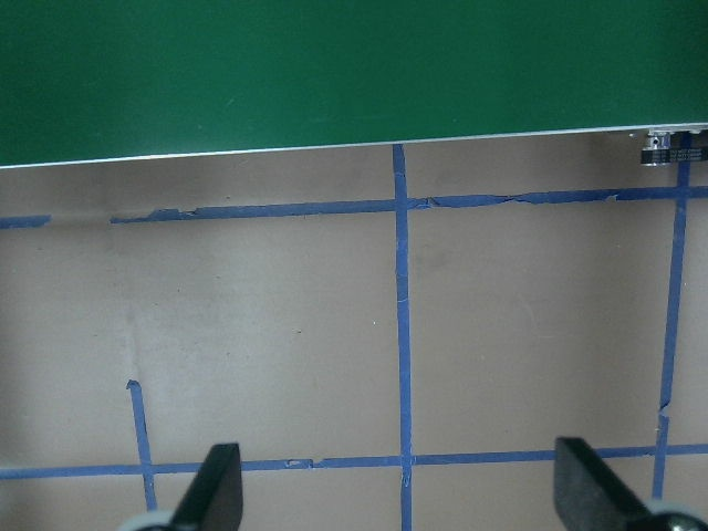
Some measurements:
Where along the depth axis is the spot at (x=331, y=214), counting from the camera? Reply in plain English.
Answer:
The spot at (x=331, y=214) is at a depth of 0.440 metres.
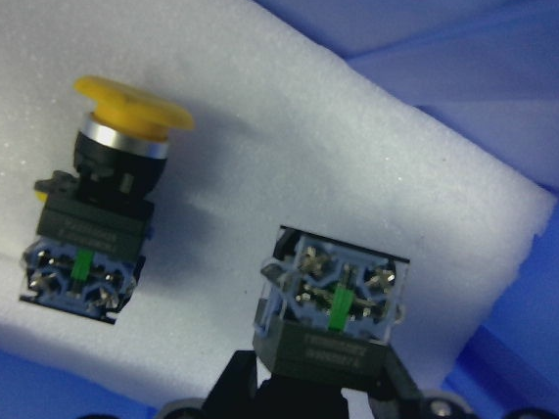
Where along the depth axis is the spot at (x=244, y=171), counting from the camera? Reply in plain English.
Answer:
The spot at (x=244, y=171) is at a depth of 0.181 metres.
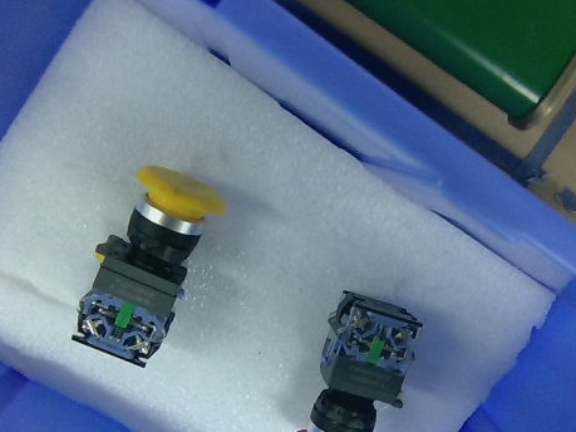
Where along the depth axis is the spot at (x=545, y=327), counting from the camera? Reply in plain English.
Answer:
The spot at (x=545, y=327) is at a depth of 0.281 metres.
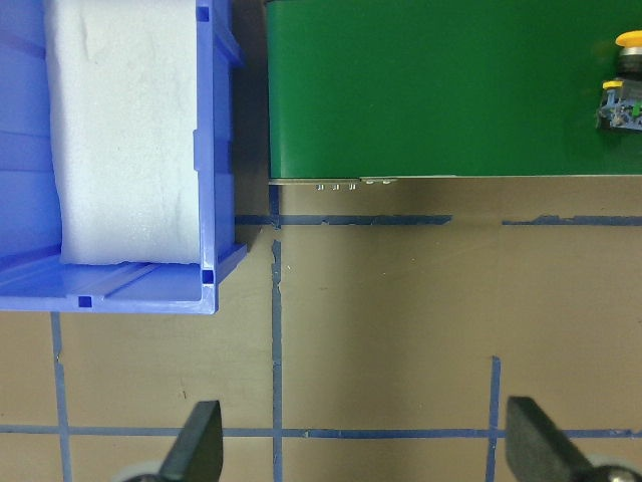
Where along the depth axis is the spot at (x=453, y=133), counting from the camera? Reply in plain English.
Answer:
The spot at (x=453, y=133) is at a depth of 0.404 metres.
